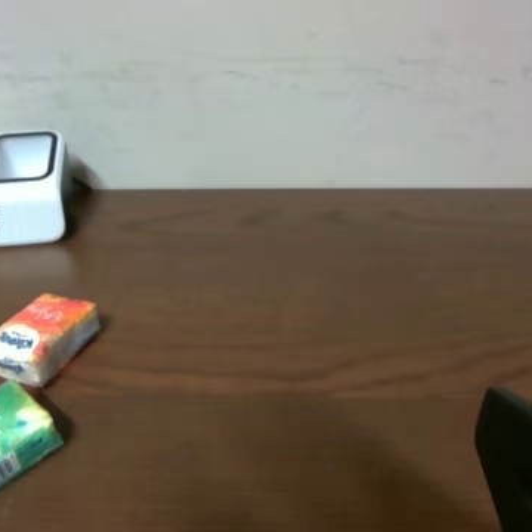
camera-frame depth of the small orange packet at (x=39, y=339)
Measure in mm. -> roughly 315 mm
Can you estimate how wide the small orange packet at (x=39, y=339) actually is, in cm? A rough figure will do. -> roughly 5 cm
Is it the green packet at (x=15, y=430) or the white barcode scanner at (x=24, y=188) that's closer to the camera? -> the green packet
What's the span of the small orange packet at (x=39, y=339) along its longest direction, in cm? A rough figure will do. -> roughly 7 cm
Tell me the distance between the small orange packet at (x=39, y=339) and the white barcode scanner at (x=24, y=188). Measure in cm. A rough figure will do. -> roughly 21 cm
